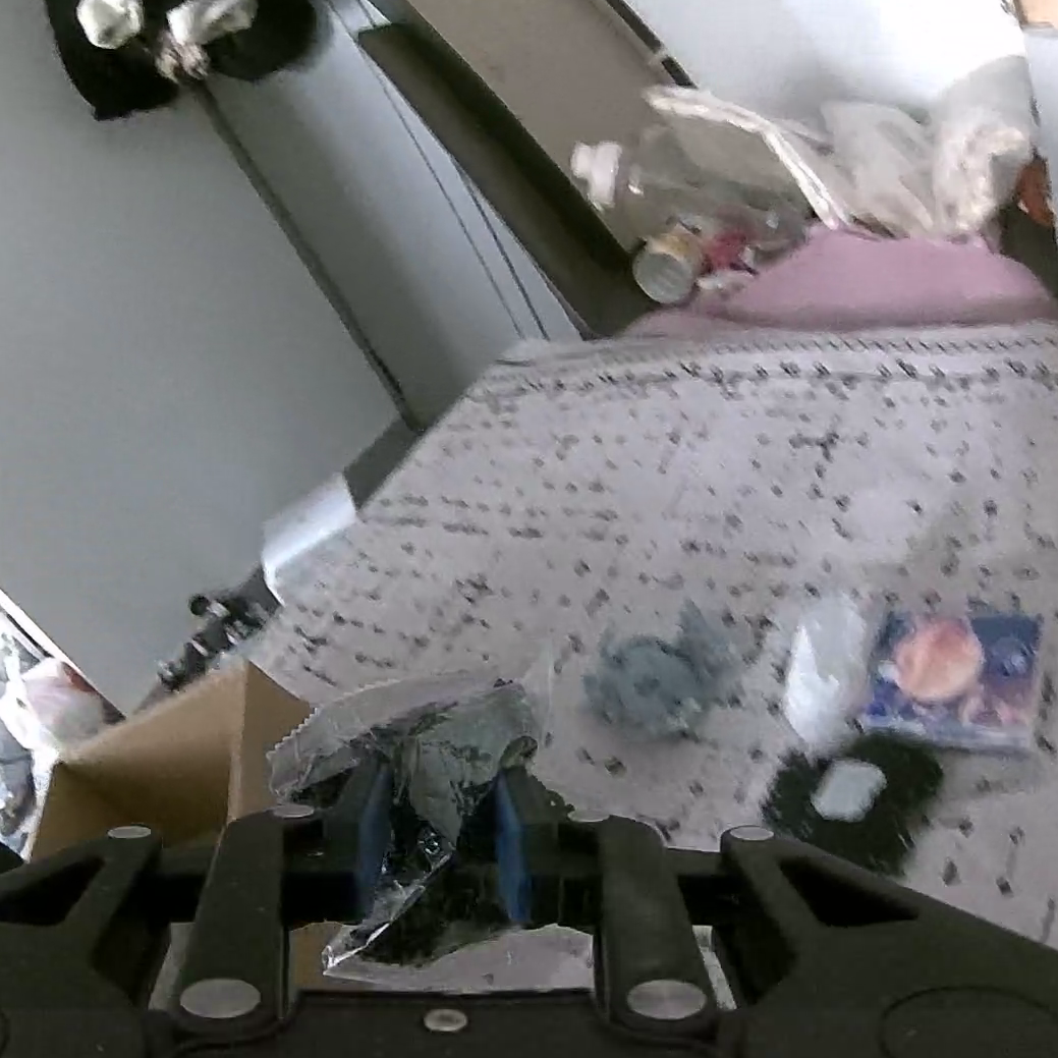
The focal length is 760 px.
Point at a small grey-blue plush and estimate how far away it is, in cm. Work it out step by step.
Location: (662, 674)
Opposite edges: (590, 708), (732, 653)
Apparent size = √((732 - 590)² + (708 - 653)²) = 152 px
Actual size ≈ 7.0 cm
Distance from the camera = focal length · actual size / apparent size = 760 · 7.0 / 152 = 35.0 cm
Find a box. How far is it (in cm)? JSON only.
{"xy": [163, 777], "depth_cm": 39.6}
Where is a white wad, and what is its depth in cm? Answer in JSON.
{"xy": [823, 660], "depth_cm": 25.6}
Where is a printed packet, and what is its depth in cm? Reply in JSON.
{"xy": [954, 674], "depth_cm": 23.3}
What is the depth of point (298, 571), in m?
1.349
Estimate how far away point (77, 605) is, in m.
1.293
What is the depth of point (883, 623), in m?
0.290
